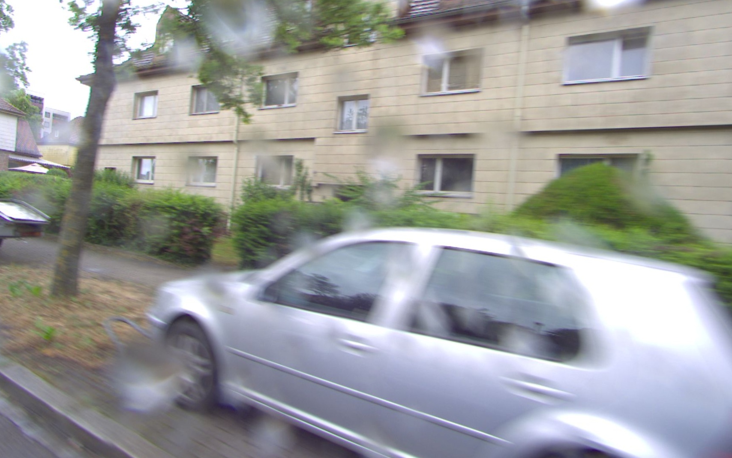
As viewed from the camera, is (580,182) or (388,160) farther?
(388,160)

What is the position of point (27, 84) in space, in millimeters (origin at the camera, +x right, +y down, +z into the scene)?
(-11606, -4763, 14330)

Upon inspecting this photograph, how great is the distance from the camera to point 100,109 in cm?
533

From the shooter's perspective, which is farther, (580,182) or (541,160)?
(541,160)

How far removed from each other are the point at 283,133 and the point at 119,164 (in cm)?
948

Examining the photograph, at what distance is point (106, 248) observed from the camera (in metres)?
10.1

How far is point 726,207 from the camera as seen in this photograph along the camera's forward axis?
864 cm

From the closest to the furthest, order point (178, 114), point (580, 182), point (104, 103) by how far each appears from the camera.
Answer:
point (104, 103) → point (580, 182) → point (178, 114)

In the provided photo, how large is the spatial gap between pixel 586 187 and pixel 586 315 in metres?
5.23

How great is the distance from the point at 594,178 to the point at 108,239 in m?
10.5

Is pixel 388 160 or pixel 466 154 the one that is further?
pixel 388 160

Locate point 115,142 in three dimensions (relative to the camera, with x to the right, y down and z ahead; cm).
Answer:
(-1118, -371, 1869)

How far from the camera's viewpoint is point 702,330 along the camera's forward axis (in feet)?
5.54

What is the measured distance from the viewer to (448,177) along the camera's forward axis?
1560cm

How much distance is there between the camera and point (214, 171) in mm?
16473

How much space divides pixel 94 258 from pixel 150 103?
38.0 feet

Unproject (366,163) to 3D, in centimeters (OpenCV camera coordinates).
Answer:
(1, -186, 1247)

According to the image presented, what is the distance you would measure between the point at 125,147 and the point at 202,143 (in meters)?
5.06

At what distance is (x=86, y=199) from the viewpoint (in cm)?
528

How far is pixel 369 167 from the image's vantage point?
12.4 m

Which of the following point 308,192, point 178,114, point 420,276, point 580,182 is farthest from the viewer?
point 178,114

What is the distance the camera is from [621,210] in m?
6.08

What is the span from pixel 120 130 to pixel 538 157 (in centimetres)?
1732
